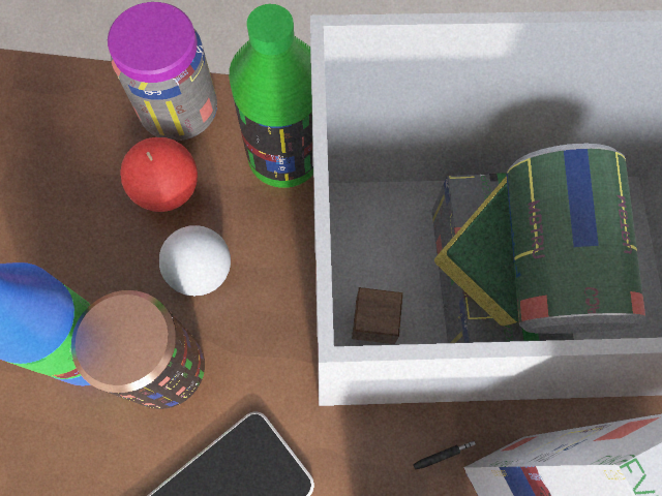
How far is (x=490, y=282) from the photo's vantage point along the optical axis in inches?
17.32

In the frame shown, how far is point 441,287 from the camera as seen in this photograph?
55.0cm

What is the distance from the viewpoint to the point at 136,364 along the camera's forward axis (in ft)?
1.34

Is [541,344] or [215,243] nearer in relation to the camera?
[541,344]

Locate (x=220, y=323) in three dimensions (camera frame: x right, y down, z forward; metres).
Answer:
(-0.091, 0.063, 0.541)

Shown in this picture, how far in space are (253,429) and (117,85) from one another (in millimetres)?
342

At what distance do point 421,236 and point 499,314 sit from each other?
0.433 ft

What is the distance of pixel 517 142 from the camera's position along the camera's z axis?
0.52 metres

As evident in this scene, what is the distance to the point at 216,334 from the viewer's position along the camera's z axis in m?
0.54

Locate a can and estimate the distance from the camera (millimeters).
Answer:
(137, 350), 411 millimeters

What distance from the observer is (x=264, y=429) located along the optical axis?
0.51 meters

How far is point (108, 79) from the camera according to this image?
2.015ft

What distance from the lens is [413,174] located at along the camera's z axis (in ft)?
1.86

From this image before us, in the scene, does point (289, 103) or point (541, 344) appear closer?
point (541, 344)

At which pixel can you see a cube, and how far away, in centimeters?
[378, 315], 50.6 centimeters

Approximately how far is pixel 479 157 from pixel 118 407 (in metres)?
0.35

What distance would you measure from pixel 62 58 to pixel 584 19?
0.47 m

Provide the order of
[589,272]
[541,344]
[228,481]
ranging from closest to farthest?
1. [541,344]
2. [589,272]
3. [228,481]

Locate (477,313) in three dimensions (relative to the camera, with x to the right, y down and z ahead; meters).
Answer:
(0.105, 0.047, 0.468)
